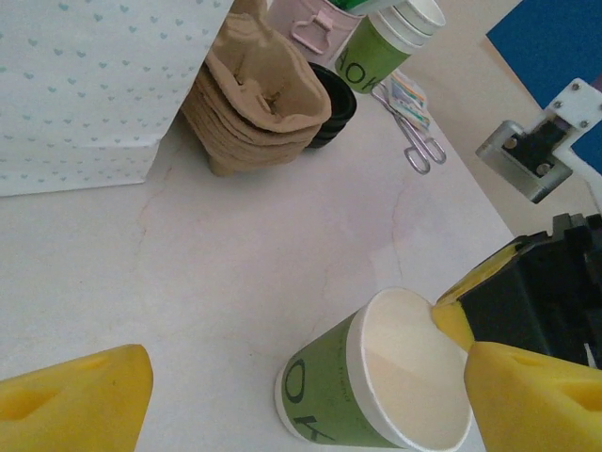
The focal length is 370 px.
Q: If you read the photo like a line of English text, does the white paper bag seen at (84, 85) come before or after the middle?
A: Before
Q: Turning the image 90 degrees counterclockwise, in which half would the white paper bag seen at (84, 85) land, top or bottom?
A: Bottom
